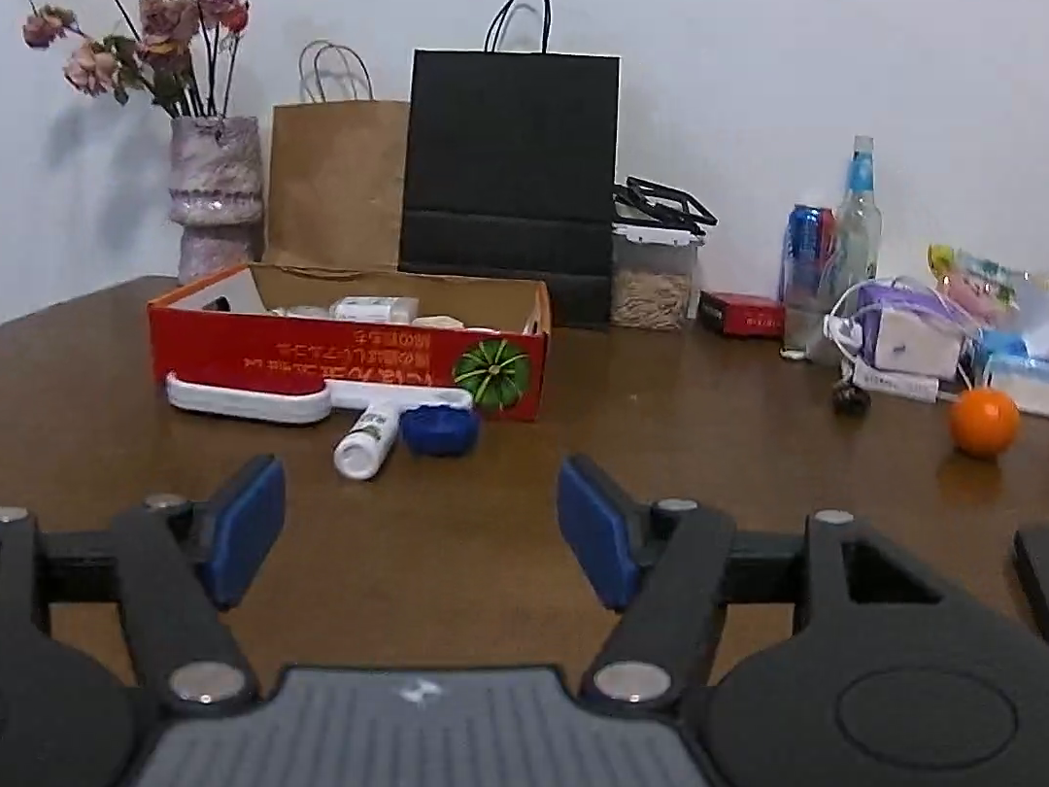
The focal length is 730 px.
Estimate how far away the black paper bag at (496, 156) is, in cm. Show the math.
Actual size ~ 25.0 cm
Endpoints: (407, 152), (613, 163)
Size in pixels = sqrt((613 - 407)**2 + (163 - 152)**2) = 206 px
Distance = focal length * actual size / size in pixels = 730 * 25.0 / 206 = 88.6 cm
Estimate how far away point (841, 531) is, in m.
0.080
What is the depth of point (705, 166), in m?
0.898
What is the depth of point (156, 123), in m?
1.061
